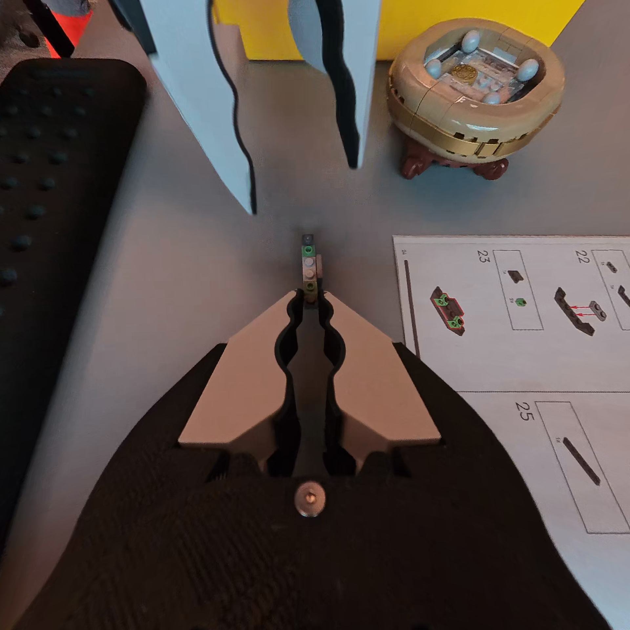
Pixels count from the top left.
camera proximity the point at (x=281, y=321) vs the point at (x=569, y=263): the point at (x=281, y=321)
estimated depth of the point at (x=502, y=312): 6.3 in
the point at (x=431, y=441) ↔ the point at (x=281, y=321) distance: 2.6 in
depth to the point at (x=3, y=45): 54.4 in
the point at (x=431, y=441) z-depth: 2.5 in
